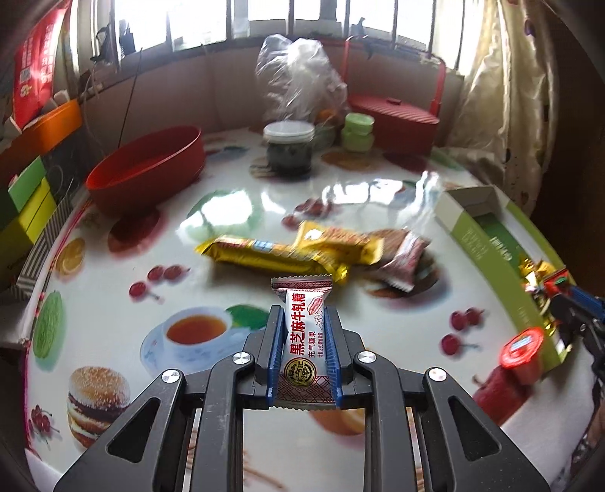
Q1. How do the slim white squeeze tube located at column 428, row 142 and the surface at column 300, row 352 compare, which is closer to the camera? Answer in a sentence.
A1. I don't see the slim white squeeze tube anywhere in the frame.

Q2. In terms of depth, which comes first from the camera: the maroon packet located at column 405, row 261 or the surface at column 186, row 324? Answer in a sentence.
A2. That's the surface at column 186, row 324.

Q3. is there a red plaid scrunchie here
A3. no

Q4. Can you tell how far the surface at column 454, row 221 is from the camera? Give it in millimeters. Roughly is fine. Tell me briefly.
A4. Depth: 228 mm.

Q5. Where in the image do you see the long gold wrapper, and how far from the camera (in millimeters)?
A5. column 264, row 254, 189 mm

